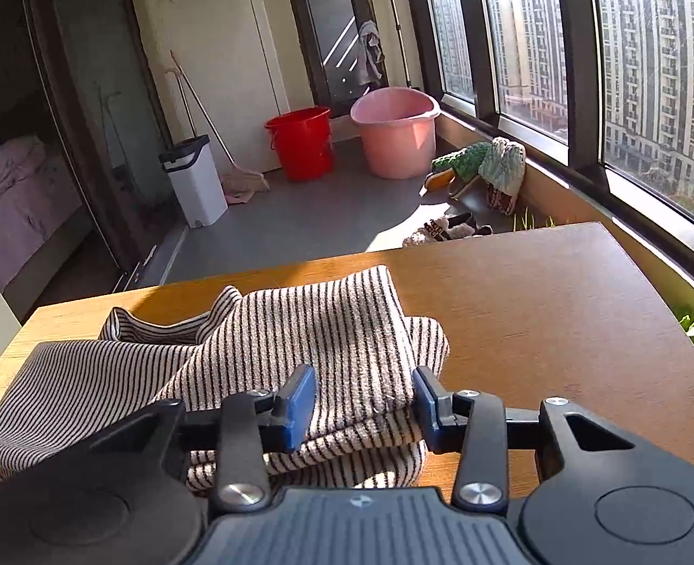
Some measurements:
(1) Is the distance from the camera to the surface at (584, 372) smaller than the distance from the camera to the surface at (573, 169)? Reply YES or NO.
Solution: YES
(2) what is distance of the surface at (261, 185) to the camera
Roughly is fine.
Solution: Maybe 7 ft.
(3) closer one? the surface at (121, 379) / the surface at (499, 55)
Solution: It's the surface at (121, 379).
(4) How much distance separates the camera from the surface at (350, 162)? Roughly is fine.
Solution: It's about 7 ft away.
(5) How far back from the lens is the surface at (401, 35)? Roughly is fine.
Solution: Roughly 6 ft from the viewpoint.
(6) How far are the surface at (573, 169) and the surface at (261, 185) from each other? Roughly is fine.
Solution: Somewhere around 5 ft.
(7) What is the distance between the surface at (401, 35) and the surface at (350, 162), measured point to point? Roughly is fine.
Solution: They're about 3 ft apart.
